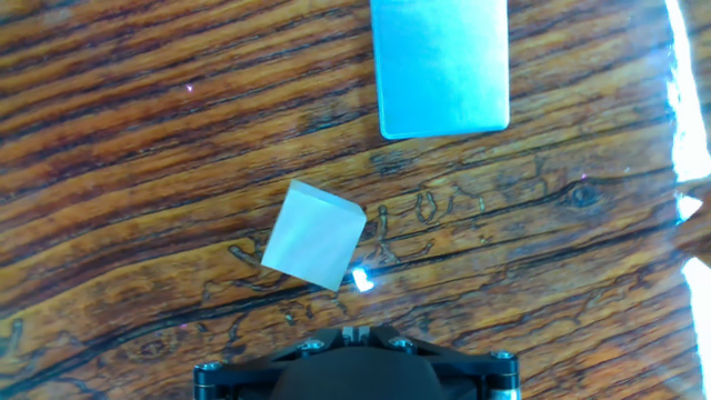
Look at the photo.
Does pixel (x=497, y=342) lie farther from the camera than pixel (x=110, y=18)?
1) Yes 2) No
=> 1
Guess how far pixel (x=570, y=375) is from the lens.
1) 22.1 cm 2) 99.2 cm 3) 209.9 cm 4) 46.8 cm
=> 4
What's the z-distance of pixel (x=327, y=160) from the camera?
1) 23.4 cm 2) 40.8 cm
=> 2
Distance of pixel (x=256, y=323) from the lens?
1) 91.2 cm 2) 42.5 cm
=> 2
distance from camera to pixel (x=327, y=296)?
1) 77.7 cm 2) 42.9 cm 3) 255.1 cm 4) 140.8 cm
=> 2
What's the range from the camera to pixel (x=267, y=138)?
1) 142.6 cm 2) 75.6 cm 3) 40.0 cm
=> 3
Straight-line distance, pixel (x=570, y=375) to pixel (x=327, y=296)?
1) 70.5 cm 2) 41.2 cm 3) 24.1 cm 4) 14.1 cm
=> 3
